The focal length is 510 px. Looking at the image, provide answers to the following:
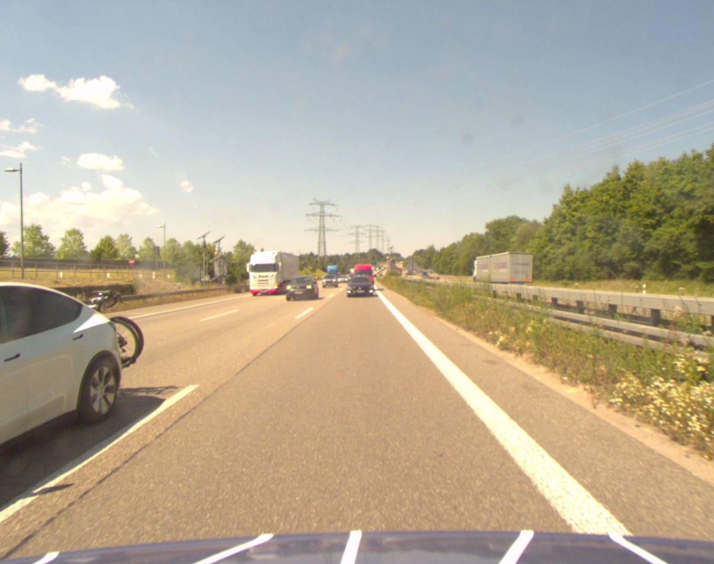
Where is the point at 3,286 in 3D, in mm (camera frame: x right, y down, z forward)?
(-16486, 214, 23579)

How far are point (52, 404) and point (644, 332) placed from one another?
8170 millimetres

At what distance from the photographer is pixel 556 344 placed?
27.9ft

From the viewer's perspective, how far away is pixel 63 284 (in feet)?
94.5

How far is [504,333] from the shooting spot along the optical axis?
10.6 m

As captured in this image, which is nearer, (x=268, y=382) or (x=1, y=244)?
(x=268, y=382)

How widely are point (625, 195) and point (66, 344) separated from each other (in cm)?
6081

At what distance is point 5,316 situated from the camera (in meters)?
4.48

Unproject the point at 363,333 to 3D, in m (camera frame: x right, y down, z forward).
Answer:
(0.17, 1.45, 14.22)

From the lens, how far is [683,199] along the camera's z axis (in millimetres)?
42752

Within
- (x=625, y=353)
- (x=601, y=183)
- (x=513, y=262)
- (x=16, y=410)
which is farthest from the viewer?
(x=601, y=183)

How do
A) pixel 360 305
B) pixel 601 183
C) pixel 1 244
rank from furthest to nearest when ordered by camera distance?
pixel 1 244
pixel 601 183
pixel 360 305

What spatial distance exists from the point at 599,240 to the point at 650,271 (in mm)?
9487

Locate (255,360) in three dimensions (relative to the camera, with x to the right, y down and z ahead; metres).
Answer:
(-2.05, 1.59, 10.22)

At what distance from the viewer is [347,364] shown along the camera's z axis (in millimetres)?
9455

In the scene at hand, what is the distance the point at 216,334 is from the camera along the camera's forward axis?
1517 centimetres

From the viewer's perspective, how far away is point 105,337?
19.7ft

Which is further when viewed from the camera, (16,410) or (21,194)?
(21,194)

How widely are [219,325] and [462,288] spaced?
340 inches

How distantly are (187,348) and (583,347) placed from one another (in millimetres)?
8855

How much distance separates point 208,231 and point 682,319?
48935 mm

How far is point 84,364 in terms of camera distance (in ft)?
17.5

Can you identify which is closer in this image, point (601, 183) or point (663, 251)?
point (663, 251)
